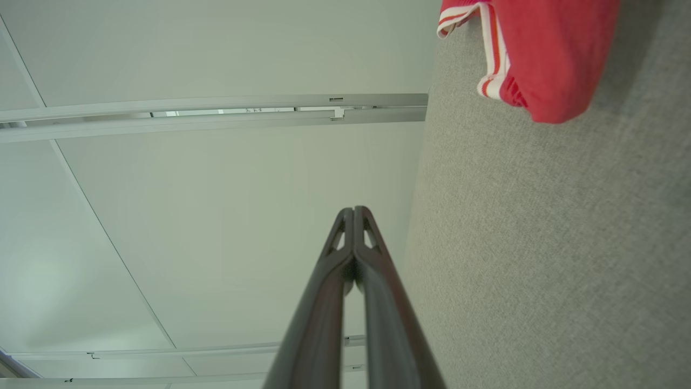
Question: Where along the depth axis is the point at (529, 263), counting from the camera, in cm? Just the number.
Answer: 16.8

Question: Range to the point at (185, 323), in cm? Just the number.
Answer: 100.8

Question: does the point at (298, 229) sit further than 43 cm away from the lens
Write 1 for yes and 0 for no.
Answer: 1

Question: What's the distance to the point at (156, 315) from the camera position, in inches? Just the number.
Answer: 38.3

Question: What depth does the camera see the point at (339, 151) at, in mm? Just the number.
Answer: 670

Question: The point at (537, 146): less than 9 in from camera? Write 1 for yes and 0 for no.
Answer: 1

